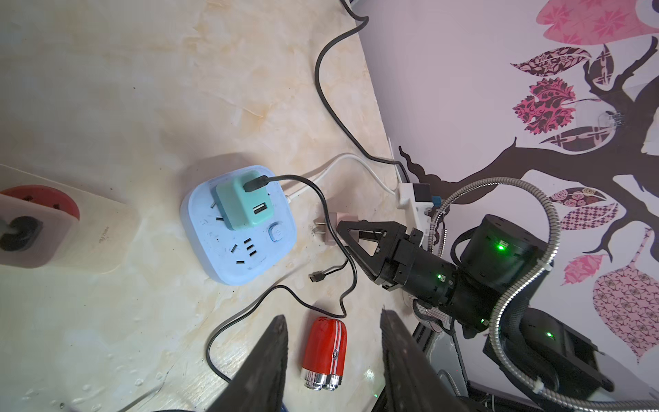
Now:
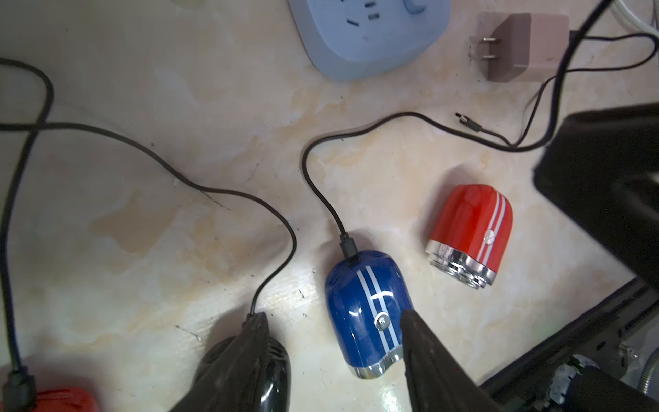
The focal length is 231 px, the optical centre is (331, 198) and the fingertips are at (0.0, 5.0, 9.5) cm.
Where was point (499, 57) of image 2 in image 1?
[327, 233]
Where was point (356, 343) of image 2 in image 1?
out of view
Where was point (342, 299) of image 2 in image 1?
out of view
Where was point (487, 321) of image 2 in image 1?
[346, 401]
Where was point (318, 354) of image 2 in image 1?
out of view
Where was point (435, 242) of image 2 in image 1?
[305, 370]
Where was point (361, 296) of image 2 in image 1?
out of view
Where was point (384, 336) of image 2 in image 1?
out of view
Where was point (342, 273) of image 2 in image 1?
out of view
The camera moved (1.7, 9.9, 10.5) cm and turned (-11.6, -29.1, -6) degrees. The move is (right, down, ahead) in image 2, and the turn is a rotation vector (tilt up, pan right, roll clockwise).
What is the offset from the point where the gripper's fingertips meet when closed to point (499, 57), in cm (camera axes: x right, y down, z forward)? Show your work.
Match in image 1: (327, 233)
Lens distortion: small, but non-square pixels can throw off triangulation
Depth by eye ~ 19.4 cm
Right of the camera ~ 14.2 cm
Down from the camera ~ -11.2 cm
Offset = (right, down, depth) - fingertips = (14.2, -11.2, 19.4) - (0.0, 5.0, 9.5) = (14.2, -16.2, 9.9) cm
Would the fingertips close on that exact spot? no
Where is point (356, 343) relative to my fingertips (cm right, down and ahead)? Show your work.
Match in image 1: out of view, so can't triangulate
Depth by eye ~ 14.2 cm
Right of the camera ~ 1.5 cm
Down from the camera ~ 8.3 cm
Offset = (right, down, depth) - fingertips = (1.5, 8.3, 14.2) - (0.0, 5.0, 9.5) = (1.5, 3.3, 4.7) cm
Would the fingertips close on that exact spot? no
